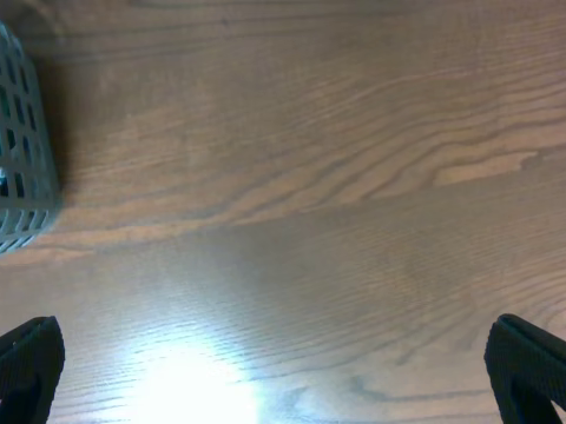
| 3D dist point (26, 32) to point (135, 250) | 25.8 centimeters. |
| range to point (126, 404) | 39.4 centimeters. |
